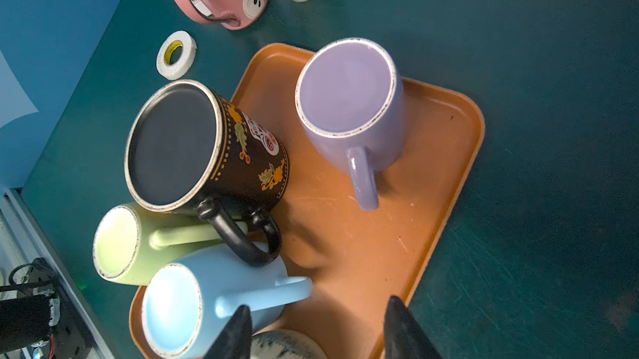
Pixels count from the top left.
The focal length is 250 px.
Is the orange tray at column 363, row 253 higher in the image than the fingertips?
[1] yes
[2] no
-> [1] yes
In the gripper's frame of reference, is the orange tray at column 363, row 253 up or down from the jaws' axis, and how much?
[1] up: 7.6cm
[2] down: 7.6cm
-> [2] down: 7.6cm
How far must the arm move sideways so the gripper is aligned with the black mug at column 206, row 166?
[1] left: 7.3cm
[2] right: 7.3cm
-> [1] left: 7.3cm
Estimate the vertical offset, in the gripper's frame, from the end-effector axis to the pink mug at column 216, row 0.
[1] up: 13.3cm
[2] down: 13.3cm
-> [1] up: 13.3cm
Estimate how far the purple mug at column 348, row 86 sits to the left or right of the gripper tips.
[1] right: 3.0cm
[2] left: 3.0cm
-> [1] right: 3.0cm
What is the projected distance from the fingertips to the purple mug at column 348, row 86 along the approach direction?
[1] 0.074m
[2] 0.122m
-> [2] 0.122m
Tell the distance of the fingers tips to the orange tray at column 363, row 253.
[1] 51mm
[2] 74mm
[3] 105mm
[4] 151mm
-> [4] 151mm
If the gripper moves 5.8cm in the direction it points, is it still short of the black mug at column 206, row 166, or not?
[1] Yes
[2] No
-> [1] Yes
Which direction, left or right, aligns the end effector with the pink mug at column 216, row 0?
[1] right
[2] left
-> [2] left
